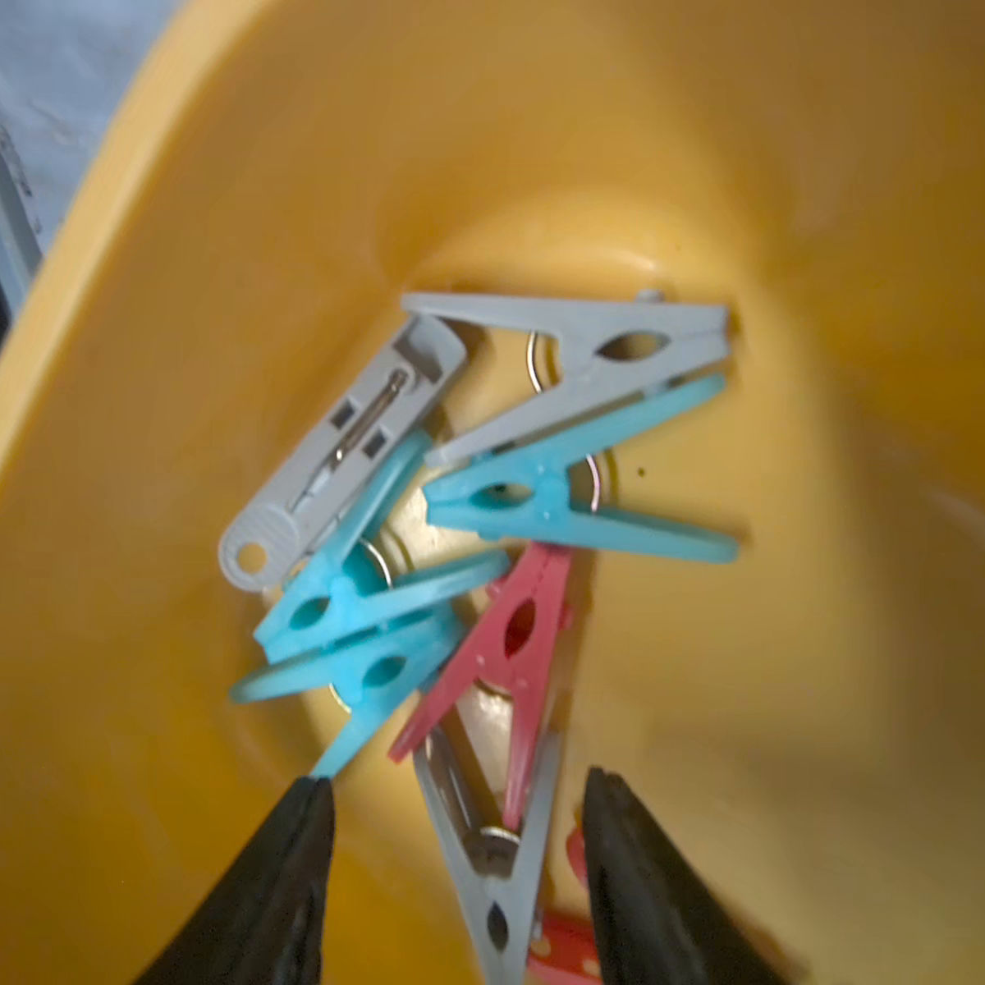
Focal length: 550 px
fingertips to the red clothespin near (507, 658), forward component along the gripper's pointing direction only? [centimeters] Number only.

1.9

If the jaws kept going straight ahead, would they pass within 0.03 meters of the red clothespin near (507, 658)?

yep

